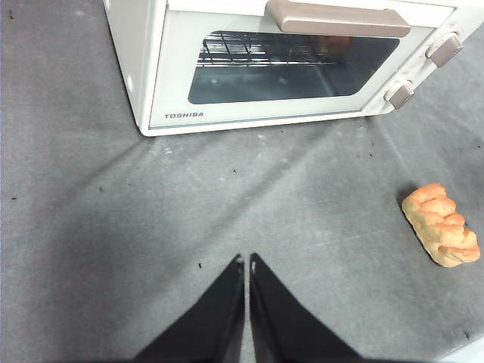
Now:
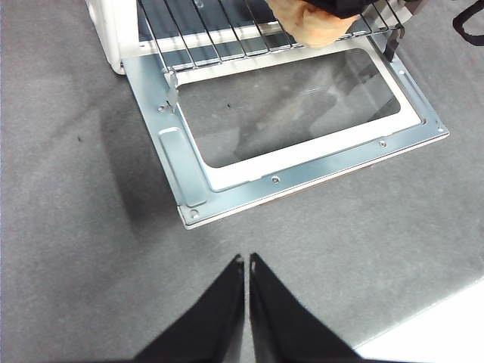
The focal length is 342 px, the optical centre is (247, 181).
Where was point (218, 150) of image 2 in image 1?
[223, 210]
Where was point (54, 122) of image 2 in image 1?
[79, 172]
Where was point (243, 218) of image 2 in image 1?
hidden
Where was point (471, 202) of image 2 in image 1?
[443, 277]
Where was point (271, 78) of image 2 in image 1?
[273, 150]
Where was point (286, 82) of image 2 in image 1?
[285, 155]
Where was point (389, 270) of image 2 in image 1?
[370, 336]
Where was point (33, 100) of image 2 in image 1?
[63, 150]
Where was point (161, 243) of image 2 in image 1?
[165, 293]
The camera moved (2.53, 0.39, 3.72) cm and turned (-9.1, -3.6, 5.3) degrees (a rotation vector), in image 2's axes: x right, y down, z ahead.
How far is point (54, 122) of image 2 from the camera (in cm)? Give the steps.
In image 1: (79, 172)
Lens distortion: small
Without the rotation = (79, 172) rotated by (9.1, 3.6, -5.3) degrees = (100, 133)
Shift in x = 100 - 54 = 46 px
Pixels from centre = 100 - 247 = -147 px
Depth = (focal length * move right - pixels from centre * move ahead) / shift = (342 * 2.53 - (-147) * 3.72) / 46 = (865.26 - (-546.84)) / 46 = 1412.1 / 46 = 30.7 cm
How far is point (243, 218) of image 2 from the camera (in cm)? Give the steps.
In image 1: hidden, so can't triangulate
Estimated depth: about 31.7 cm
